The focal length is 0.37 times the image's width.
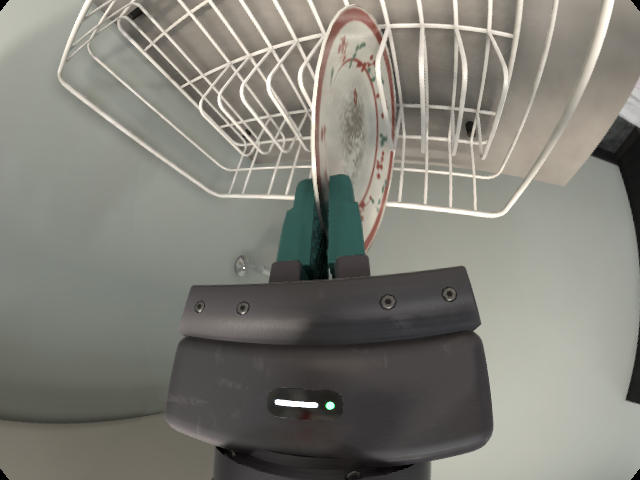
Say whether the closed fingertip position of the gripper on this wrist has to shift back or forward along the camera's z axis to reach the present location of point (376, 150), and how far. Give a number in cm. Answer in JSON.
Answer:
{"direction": "forward", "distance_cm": 9.5}

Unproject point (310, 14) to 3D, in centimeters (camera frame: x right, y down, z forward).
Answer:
(-0.9, -22.1, 15.7)

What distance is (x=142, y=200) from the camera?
0.267 meters

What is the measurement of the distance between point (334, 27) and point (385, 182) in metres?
0.182

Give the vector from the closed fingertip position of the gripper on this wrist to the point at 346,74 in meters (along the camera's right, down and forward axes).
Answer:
(0.013, -0.095, 0.007)

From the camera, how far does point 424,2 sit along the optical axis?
0.383 feet

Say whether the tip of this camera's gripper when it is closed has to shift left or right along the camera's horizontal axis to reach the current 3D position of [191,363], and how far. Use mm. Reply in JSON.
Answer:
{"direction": "left", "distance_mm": 44}

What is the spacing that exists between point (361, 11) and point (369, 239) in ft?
0.619

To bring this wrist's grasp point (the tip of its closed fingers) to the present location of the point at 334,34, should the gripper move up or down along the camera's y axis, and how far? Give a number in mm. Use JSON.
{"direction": "up", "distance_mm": 78}

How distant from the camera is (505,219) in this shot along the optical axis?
86.4cm

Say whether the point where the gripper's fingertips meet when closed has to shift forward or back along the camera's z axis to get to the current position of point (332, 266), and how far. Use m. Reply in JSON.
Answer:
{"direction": "back", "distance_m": 0.046}

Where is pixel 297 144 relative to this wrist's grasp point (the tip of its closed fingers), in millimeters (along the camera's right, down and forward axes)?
(-45, -147, 261)

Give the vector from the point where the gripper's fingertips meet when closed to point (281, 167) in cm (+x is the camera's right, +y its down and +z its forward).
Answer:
(-6.2, -8.6, 20.4)

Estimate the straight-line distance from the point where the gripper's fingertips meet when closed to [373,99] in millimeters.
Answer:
135

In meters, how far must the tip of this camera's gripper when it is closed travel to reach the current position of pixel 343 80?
0.088

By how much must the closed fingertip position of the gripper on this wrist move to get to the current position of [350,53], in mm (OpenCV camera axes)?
(15, -102, -9)

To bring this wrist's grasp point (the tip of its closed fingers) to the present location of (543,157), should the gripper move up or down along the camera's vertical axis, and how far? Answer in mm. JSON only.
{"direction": "up", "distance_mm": 40}

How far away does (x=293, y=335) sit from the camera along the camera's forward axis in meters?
0.060

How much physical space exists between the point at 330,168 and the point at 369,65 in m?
0.106

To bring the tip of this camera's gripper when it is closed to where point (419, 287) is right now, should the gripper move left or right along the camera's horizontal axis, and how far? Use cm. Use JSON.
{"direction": "right", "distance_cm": 2.3}
